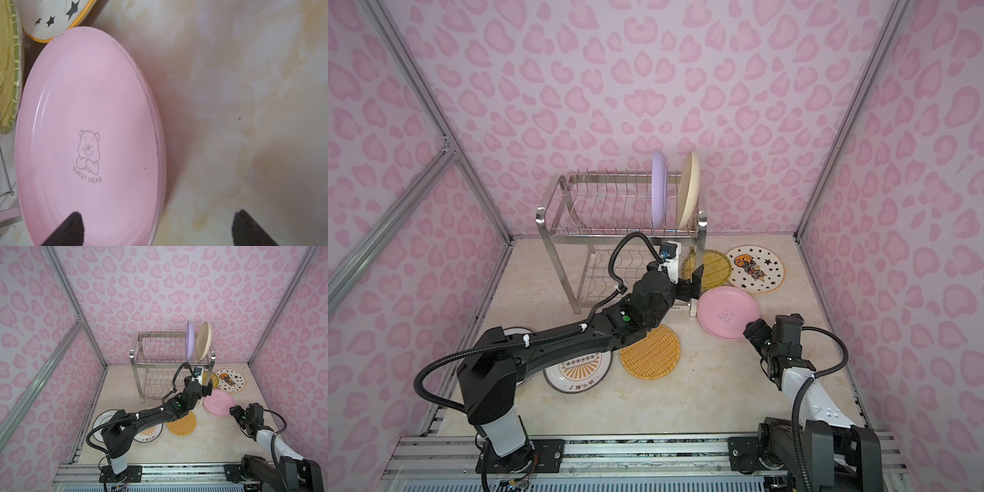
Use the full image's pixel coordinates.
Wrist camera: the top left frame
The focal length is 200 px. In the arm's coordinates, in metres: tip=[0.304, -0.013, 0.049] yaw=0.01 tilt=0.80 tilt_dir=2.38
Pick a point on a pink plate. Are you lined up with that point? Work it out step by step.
Pink plate: pixel (89, 122)
Where the gripper would land if lowered vertically: (195, 196)
Offset right in the image ≈ -0.098 m
Offset up in the image ≈ 0.045 m
Image right, in the arm's axes = (cos(yaw), sin(yaw)) = (cos(0.01), sin(0.01)) = (1.000, 0.010)
Image up, in the arm's axes = (-sin(yaw), cos(yaw)) = (-0.010, 1.000)
Move = offset right × image right + offset up × image up = -0.098 × (1.000, 0.010) + 0.045 × (-0.010, 1.000) = (-0.098, 0.044) m
Target = tip + move = (0.304, -0.013) + (-0.098, 0.044) = (0.206, 0.031) m
Length of the move = √((-0.098)² + 0.044²) = 0.107 m
Lined up (within 0.02 m)? 0.107 ≥ 0.02, so no
